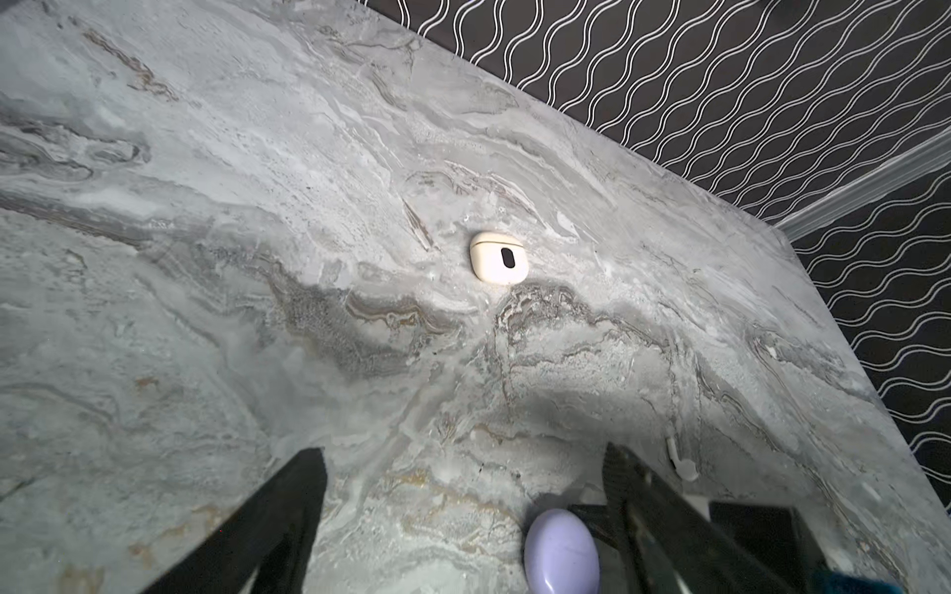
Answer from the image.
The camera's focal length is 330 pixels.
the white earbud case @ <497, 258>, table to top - 24 millimetres.
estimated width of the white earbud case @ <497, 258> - 50 millimetres.
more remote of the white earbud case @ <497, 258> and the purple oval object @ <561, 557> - The white earbud case.
